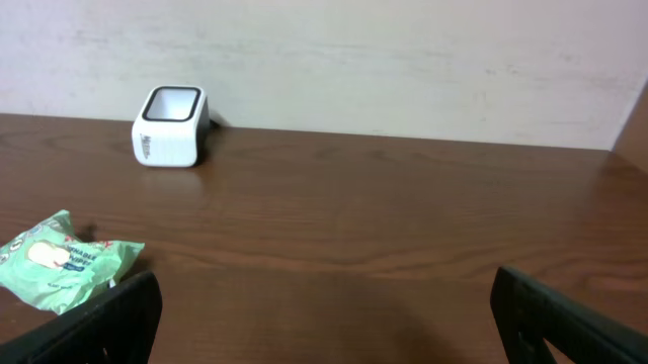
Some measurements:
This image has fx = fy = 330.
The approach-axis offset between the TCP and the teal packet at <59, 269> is 13.1 centimetres.
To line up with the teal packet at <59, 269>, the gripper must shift left.
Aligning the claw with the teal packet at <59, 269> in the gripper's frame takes 20.7 centimetres left and 9.9 centimetres down.
